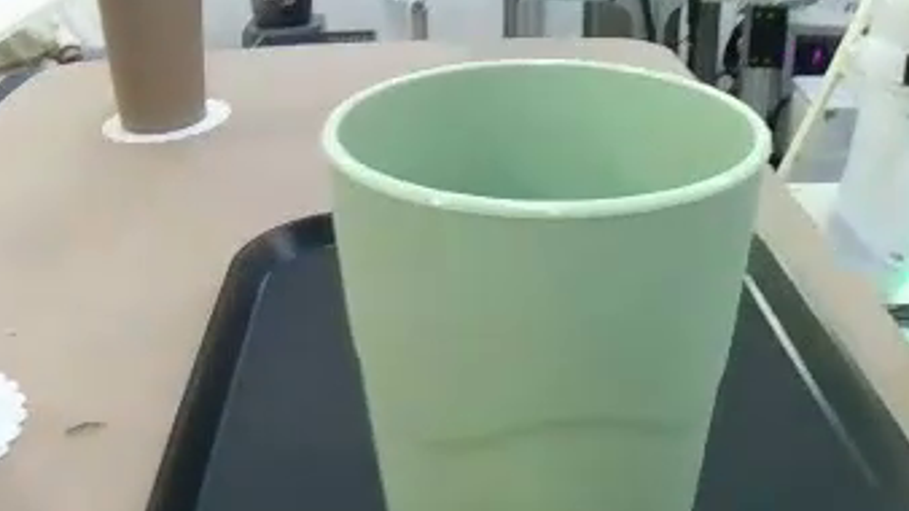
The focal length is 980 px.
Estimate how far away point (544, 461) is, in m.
0.177
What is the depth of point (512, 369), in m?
0.166
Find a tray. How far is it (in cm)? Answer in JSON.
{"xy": [256, 437], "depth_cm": 35.1}
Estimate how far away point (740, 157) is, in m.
0.198
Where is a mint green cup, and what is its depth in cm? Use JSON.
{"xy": [544, 407], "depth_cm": 17.0}
